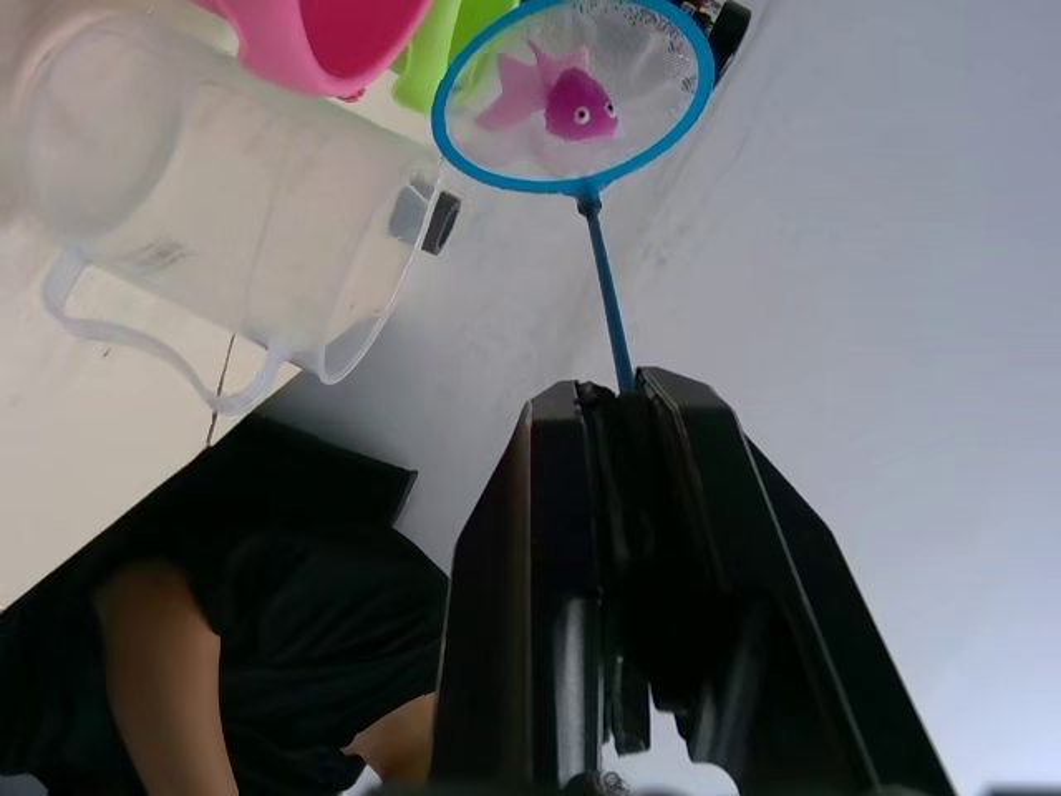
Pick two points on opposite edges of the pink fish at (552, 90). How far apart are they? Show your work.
Physical size: about 3.1 cm
Opposite edges: (499, 82), (608, 100)
Size in the image = sqrt((608 - 499)^2 + (100 - 82)^2) = 110 px
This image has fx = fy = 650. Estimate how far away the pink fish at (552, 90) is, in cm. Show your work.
Distance = focal length * physical size / size in the image = 650 * 3.1 / 110 = 18.3 cm
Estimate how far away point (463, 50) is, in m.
0.177
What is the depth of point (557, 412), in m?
0.077
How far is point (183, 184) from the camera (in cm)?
20.5
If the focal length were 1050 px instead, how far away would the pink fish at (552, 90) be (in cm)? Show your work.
Distance = focal length * physical size / size in the image = 1050 * 3.1 / 110 = 29.6 cm
